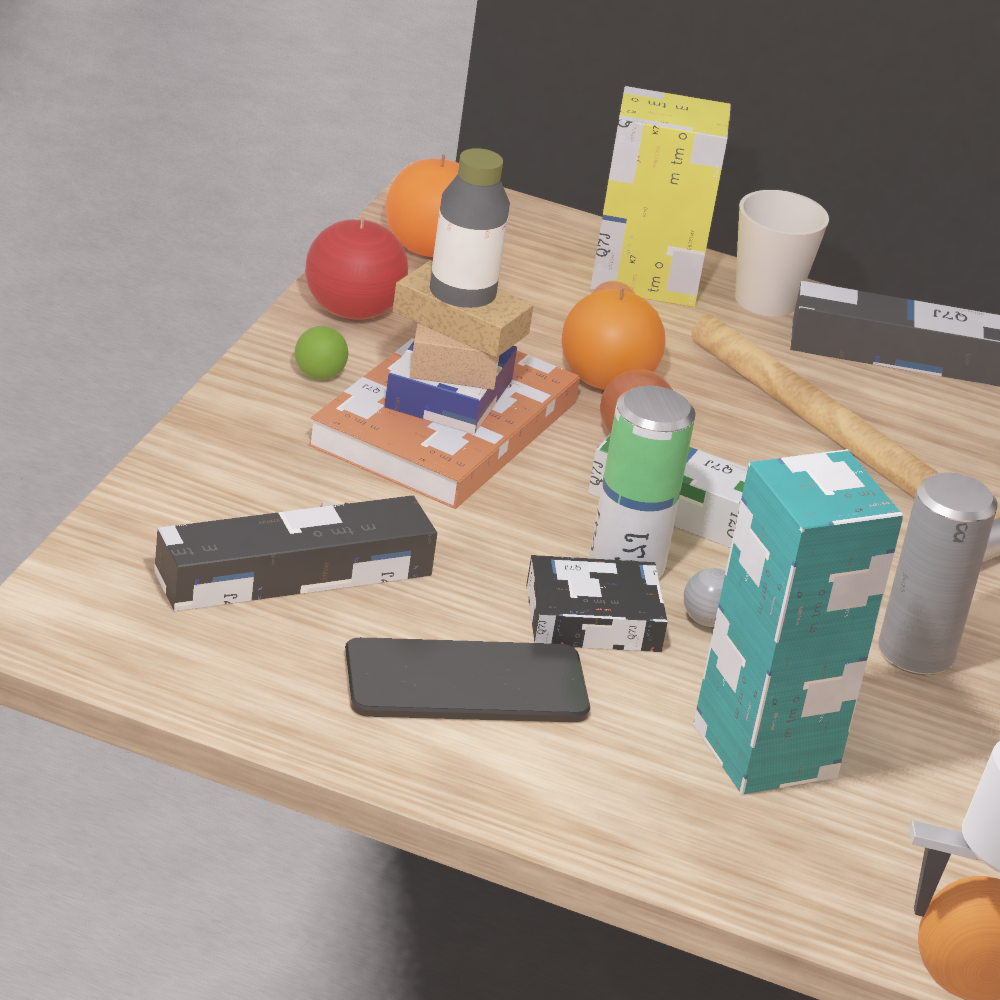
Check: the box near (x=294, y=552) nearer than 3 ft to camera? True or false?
false

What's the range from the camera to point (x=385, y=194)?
7.8 ft

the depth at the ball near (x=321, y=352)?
6.9 ft

